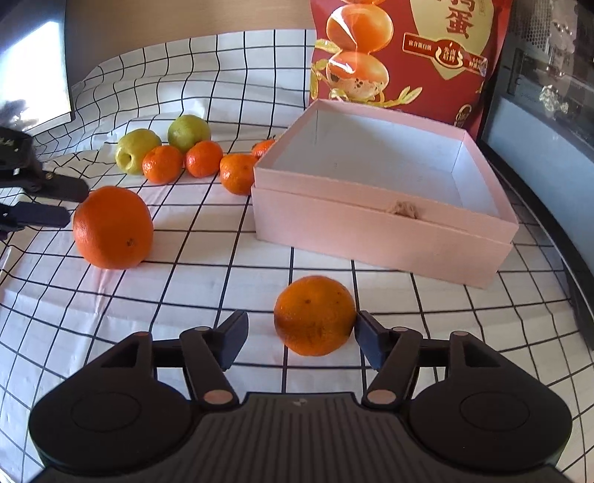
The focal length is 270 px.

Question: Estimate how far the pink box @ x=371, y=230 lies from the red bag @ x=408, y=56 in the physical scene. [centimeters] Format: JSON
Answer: {"estimate_cm": 24.5}

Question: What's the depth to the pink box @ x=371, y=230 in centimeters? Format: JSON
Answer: {"estimate_cm": 19.0}

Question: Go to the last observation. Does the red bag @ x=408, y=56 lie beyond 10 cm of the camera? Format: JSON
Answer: {"estimate": true}

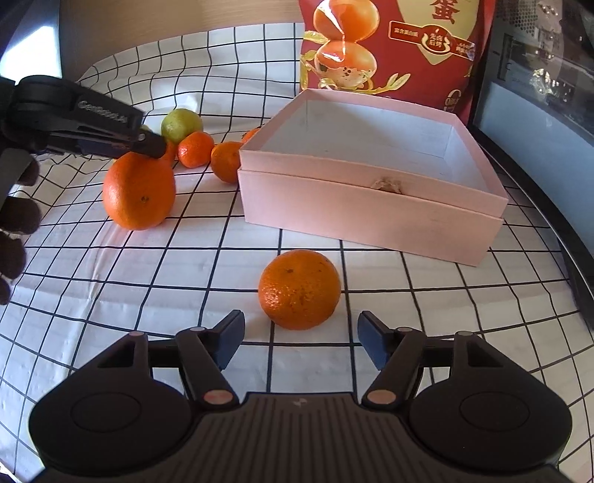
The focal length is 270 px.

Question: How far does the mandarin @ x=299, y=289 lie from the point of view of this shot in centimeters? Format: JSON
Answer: {"estimate_cm": 13.9}

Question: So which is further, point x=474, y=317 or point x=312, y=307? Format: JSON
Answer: {"estimate": "point x=474, y=317"}

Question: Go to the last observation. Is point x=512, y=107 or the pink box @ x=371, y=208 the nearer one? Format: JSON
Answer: {"estimate": "pink box @ x=371, y=208"}

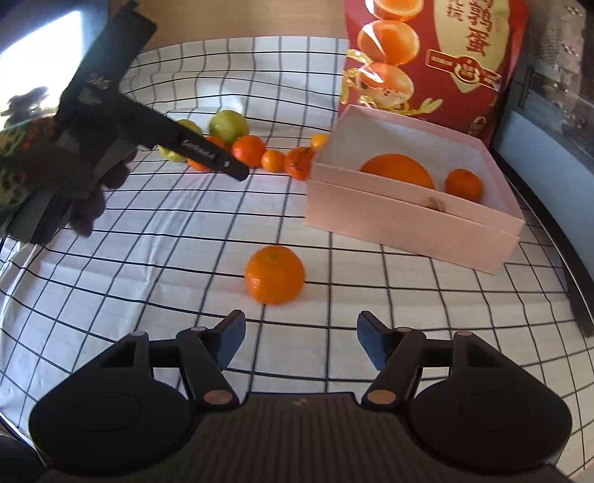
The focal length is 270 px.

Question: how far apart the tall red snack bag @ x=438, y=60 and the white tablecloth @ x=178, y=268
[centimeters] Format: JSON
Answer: {"estimate_cm": 40.1}

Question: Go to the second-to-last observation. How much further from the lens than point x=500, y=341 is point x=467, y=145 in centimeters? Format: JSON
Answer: {"estimate_cm": 9.0}

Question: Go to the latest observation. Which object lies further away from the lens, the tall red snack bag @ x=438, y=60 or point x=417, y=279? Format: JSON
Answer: {"estimate": "tall red snack bag @ x=438, y=60"}

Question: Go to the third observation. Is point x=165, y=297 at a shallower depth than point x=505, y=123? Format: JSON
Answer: {"estimate": true}

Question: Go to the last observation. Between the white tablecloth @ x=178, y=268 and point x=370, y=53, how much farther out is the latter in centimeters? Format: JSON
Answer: {"estimate_cm": 8.9}

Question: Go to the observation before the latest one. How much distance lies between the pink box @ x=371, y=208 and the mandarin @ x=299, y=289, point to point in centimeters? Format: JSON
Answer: {"estimate_cm": 8.5}

